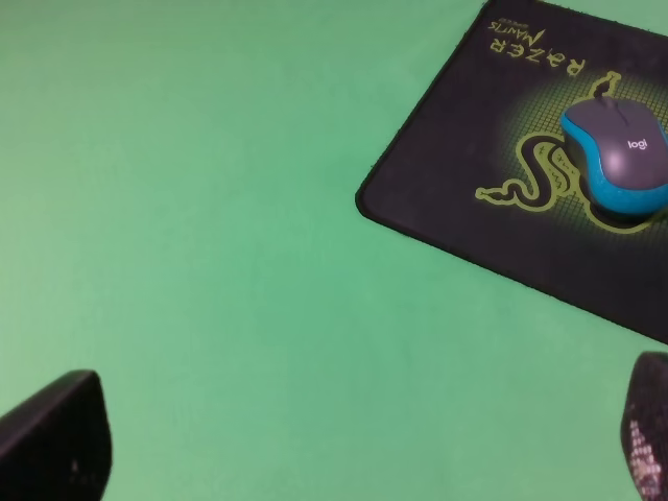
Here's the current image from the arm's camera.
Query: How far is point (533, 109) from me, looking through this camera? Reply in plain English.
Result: Its depth is about 462 millimeters.
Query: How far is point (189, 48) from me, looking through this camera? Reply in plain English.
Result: Its depth is about 531 millimeters.
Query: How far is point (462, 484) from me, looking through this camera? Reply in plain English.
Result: Its depth is about 335 millimeters.
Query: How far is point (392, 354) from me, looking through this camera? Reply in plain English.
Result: Its depth is about 375 millimeters.
